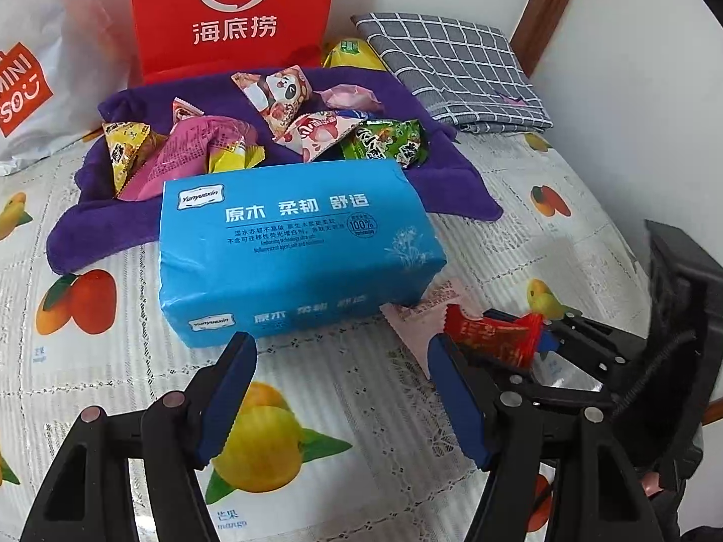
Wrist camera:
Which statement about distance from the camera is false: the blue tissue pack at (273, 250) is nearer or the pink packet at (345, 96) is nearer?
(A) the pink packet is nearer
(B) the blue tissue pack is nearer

A

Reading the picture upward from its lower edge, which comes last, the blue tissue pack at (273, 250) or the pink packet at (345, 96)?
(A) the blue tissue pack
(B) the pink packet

B

